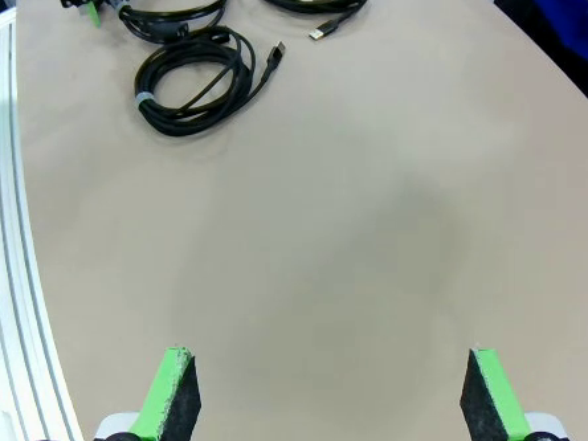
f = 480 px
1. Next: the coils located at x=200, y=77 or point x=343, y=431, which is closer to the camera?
point x=343, y=431
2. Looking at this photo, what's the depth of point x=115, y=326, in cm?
36.2 centimeters
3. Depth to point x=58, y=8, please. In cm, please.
57.9 centimeters
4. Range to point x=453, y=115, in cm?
45.4 centimeters
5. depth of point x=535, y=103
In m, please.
0.462 meters
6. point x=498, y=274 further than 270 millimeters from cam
yes
